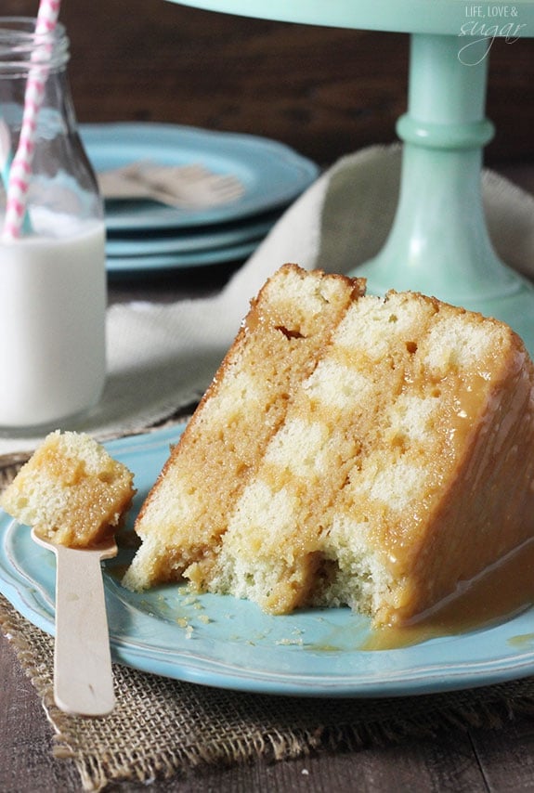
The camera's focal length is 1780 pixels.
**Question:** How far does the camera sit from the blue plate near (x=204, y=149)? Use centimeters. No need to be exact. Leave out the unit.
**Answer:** 121

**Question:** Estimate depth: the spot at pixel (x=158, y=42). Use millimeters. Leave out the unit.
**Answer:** 1334

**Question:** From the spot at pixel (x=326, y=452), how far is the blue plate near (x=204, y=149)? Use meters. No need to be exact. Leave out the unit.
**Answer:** 0.52

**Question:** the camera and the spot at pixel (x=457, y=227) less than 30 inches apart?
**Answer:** No

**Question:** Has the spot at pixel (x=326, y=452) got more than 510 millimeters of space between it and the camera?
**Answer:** Yes

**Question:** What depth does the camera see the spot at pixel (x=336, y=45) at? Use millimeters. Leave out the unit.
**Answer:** 1346

